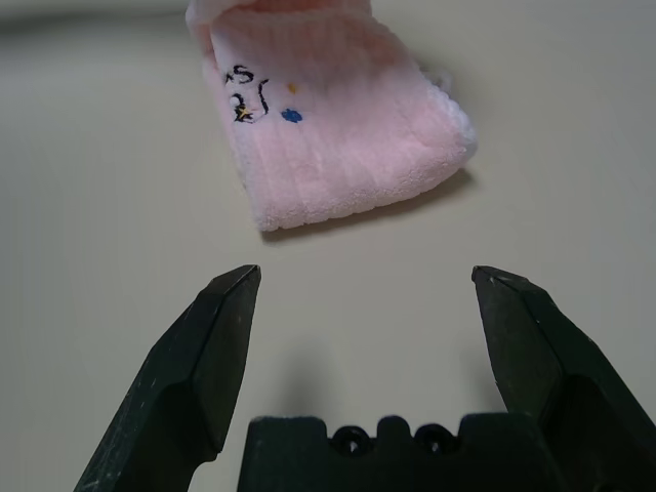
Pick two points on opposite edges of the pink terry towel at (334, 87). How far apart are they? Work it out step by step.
Physical size ≈ 12.0 cm
Endpoints: (225, 125), (413, 60)
Size in the image = √((413 - 225)² + (125 - 60)²) = 199 px
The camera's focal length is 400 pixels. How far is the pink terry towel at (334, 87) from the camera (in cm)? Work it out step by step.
Depth = focal length · physical size / size in the image = 400 · 12.0 / 199 = 24.1 cm
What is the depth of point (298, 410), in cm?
15.2
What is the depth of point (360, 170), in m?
0.21
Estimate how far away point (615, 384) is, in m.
0.07
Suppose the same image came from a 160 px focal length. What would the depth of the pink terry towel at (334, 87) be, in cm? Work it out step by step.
Depth = focal length · physical size / size in the image = 160 · 12.0 / 199 = 9.6 cm
